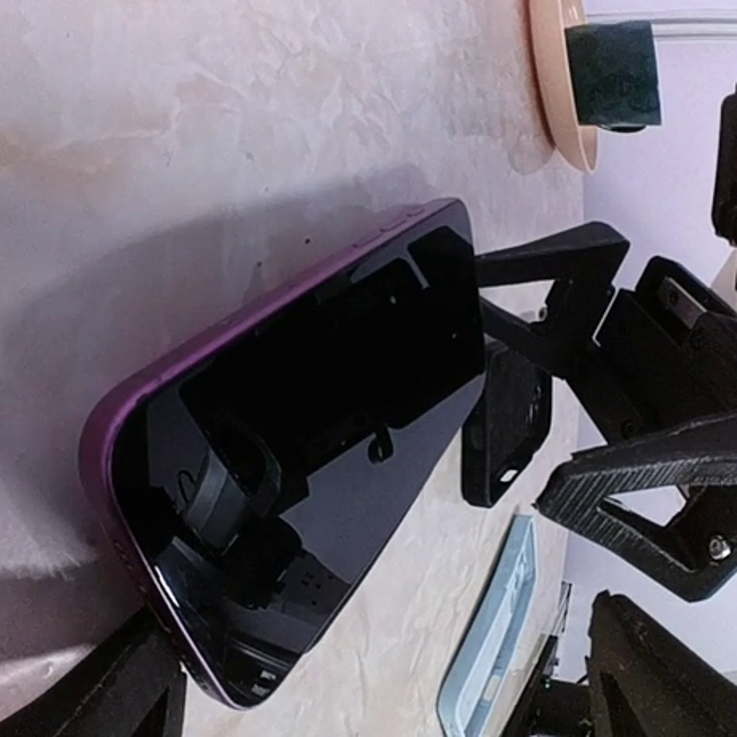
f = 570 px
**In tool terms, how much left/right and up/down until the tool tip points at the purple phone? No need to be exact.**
22 mm to the left, 28 mm up

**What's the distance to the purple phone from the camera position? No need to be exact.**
95 mm

